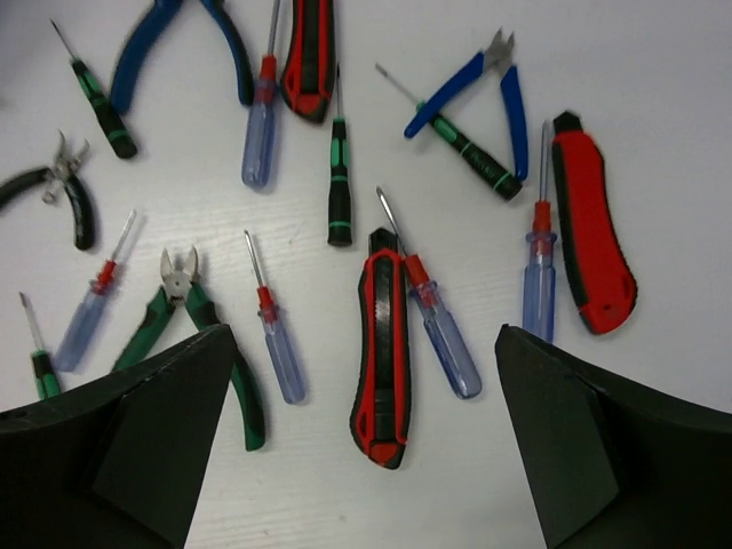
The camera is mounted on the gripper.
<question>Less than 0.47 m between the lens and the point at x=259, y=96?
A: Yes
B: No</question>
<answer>A: Yes</answer>
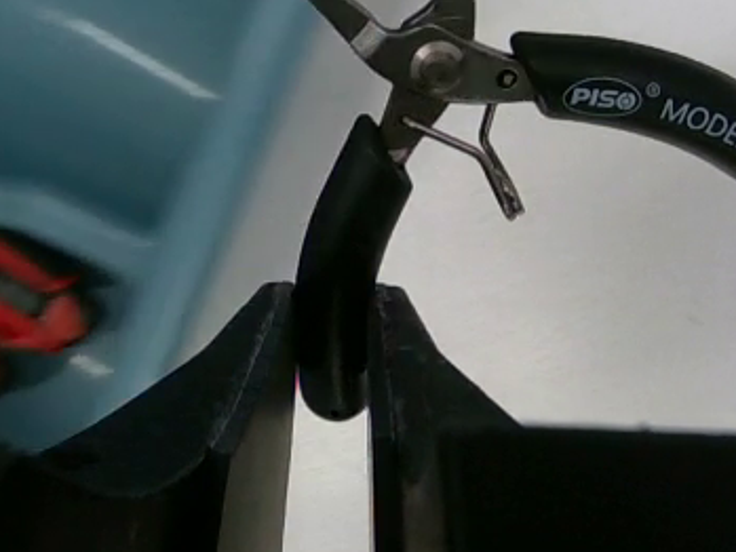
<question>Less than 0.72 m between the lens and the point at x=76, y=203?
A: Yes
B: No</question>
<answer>A: Yes</answer>
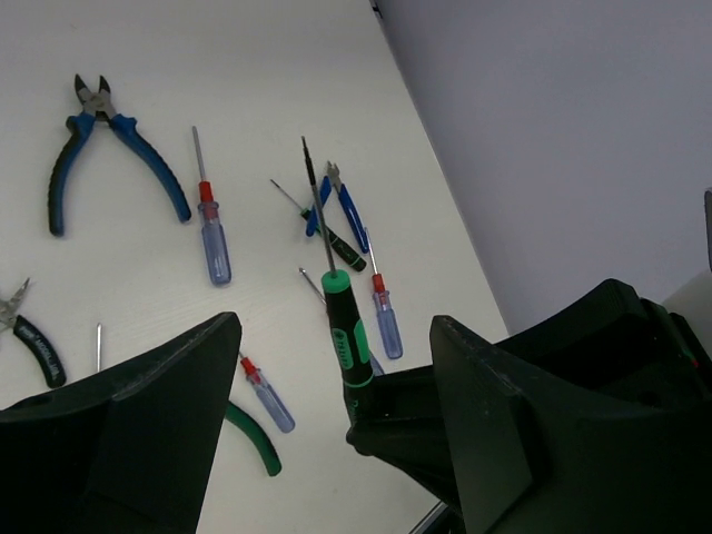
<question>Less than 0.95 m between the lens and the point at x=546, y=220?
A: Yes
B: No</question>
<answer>A: Yes</answer>
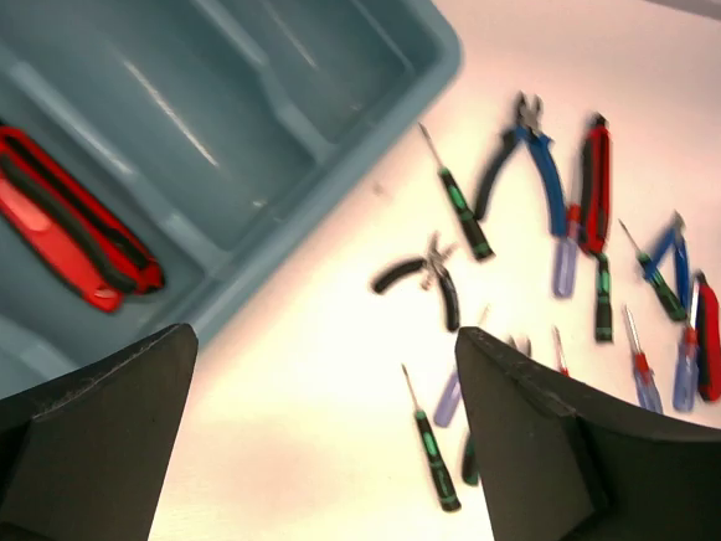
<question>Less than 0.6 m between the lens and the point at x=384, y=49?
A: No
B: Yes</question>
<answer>B: Yes</answer>
